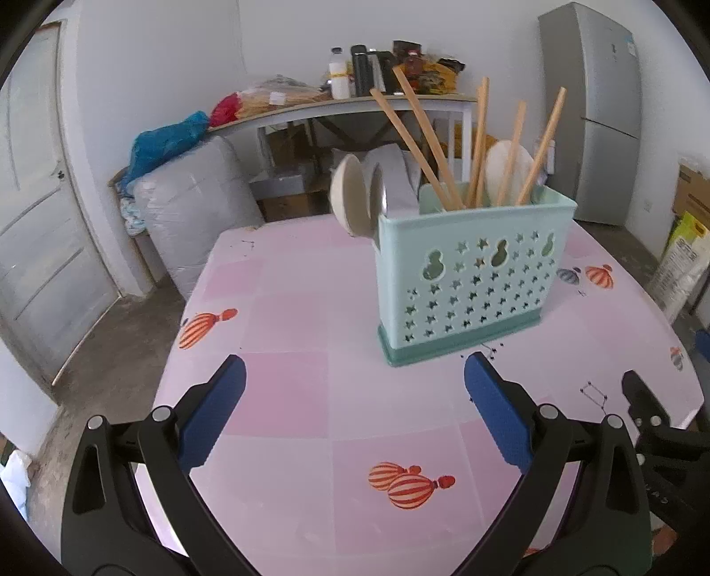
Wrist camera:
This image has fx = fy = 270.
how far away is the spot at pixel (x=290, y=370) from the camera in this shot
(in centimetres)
25 cm

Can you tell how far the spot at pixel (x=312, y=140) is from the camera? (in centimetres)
195 cm

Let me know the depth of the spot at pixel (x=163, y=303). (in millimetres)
1159 mm

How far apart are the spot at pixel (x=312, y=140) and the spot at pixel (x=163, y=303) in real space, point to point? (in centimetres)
161 cm

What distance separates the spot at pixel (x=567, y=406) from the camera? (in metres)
0.17 m

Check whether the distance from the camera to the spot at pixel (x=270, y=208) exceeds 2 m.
No

